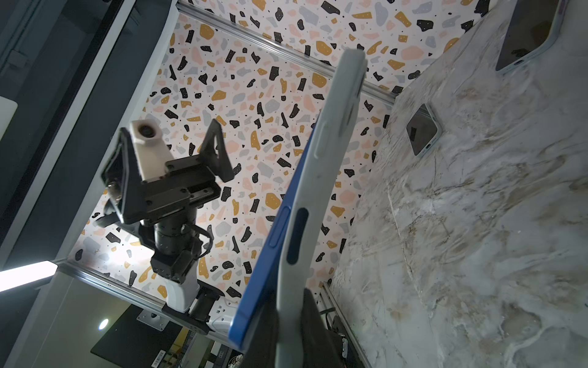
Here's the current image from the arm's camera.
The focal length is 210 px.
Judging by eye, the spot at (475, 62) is 0.412 m from the camera.
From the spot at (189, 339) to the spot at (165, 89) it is 0.960 m.
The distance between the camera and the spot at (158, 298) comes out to 0.758 m.
